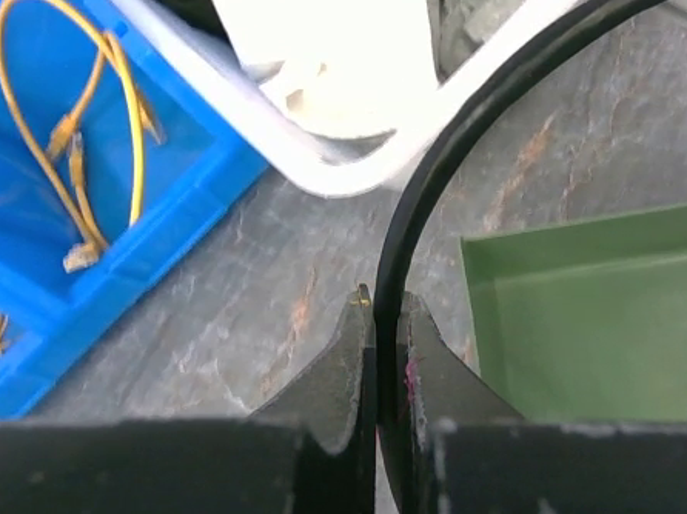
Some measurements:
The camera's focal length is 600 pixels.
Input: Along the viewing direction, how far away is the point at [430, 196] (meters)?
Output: 0.115 m, roughly.
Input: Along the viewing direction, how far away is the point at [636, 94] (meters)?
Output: 0.311 m, roughly.
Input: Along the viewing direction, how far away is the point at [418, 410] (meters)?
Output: 0.081 m, roughly.
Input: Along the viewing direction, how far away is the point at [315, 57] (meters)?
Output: 0.302 m, roughly.
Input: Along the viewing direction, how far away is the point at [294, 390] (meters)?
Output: 0.091 m, roughly.
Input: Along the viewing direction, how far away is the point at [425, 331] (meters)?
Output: 0.115 m, roughly.
